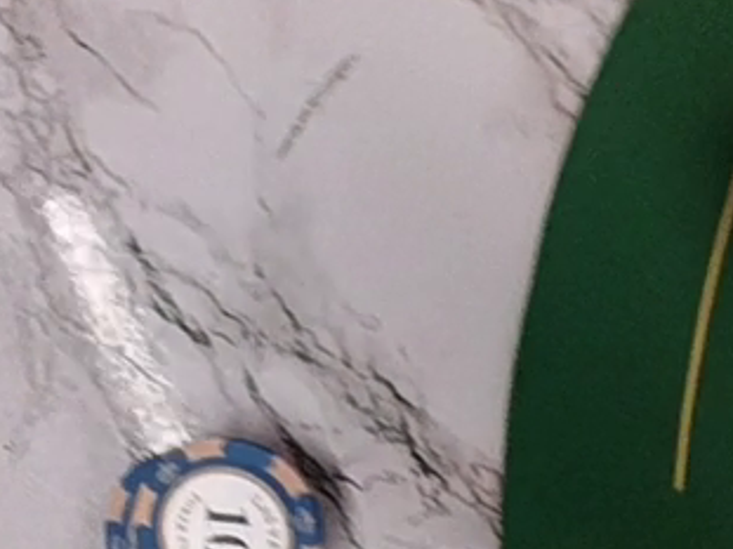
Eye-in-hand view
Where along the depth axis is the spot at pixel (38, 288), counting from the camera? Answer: around 7.0 inches
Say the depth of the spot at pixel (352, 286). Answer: around 6.7 inches
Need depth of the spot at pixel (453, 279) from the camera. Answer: around 6.6 inches
